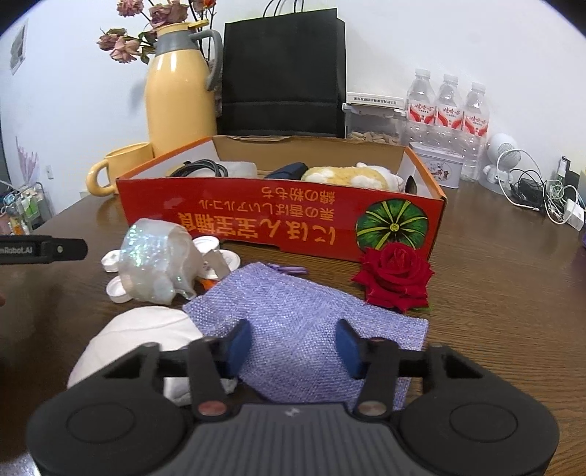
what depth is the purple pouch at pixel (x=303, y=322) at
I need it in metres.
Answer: Maybe 0.163 meters.
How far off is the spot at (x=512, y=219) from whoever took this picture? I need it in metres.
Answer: It's 0.338 meters away.
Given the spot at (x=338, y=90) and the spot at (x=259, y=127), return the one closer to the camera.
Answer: The spot at (x=338, y=90) sits closer.
